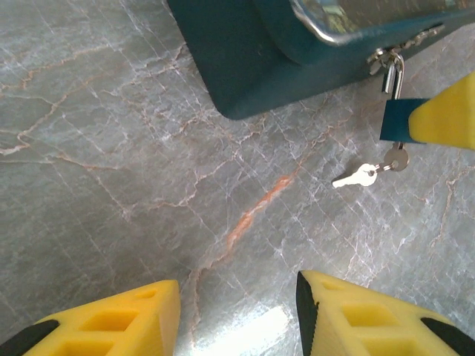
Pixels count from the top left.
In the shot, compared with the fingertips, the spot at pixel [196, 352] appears lower.
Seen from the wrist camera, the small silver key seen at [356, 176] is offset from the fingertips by 2.9 inches to the right.
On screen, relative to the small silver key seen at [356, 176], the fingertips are lower.
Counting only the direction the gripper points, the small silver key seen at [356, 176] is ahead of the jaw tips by 3.7 inches.
